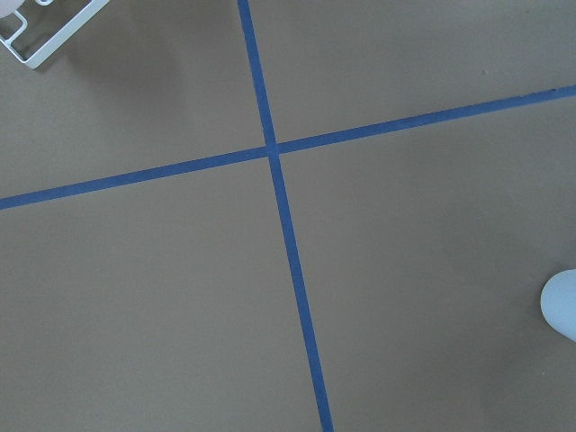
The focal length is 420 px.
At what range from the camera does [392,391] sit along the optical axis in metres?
0.377

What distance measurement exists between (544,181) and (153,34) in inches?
15.16

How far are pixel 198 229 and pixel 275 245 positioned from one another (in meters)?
0.072

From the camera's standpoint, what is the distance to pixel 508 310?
0.379 meters

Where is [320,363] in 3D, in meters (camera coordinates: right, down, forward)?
(0.029, 0.131, 0.379)

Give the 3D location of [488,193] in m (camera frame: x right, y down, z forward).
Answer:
(0.182, -0.022, 0.382)

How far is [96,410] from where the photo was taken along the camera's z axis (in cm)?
37.9

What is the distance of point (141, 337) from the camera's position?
38.0 cm

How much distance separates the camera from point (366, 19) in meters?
0.389

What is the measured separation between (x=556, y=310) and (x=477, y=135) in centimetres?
16.7

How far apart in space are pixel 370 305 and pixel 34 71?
0.379m

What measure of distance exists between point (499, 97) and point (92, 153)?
37.9cm

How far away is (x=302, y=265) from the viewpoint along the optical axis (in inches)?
15.03

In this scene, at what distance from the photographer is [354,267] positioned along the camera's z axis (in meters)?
0.381

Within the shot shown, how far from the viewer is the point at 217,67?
1.274ft

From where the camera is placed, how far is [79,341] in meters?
0.381

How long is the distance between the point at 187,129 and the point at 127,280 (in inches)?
5.87

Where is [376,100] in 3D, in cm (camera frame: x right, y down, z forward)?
(8.1, -10.9, 38.6)
